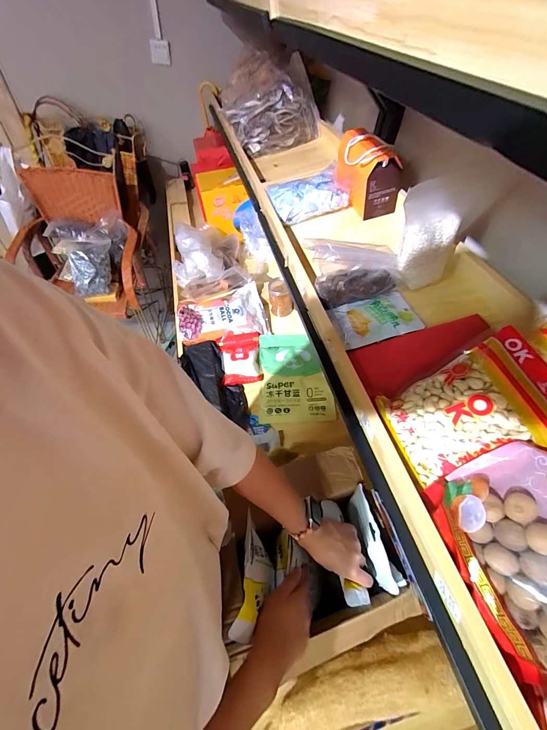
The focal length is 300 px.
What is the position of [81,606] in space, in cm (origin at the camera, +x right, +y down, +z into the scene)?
(-11.8, 14.8, 18.5)

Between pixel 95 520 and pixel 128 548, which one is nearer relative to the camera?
pixel 95 520

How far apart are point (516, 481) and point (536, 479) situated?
0.059 feet

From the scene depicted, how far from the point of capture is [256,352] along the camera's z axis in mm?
1024

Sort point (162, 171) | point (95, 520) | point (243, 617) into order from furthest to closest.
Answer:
point (162, 171) → point (243, 617) → point (95, 520)

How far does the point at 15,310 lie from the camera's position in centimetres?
17.6

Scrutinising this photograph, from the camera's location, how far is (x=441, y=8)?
25.3 centimetres

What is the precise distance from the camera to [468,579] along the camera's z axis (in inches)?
12.03

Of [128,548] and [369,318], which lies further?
[369,318]

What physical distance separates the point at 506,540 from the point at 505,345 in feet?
0.734

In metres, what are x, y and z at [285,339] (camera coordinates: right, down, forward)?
(0.041, -0.090, 1.048)

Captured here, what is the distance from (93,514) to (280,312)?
0.978 metres

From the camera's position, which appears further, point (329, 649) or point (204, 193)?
point (204, 193)

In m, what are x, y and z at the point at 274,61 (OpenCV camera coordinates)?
(0.003, -1.112, 1.108)

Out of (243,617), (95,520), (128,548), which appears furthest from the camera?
(243,617)

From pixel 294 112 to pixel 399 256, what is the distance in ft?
2.773

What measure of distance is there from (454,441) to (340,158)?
0.763 m

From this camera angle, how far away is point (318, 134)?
1.114m

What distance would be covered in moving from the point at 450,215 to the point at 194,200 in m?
1.523

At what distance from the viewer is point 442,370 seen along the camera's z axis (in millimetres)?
416

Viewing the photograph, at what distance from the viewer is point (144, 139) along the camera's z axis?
5.283 feet

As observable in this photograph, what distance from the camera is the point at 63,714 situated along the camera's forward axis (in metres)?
0.160

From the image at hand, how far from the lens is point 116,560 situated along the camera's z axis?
207 millimetres
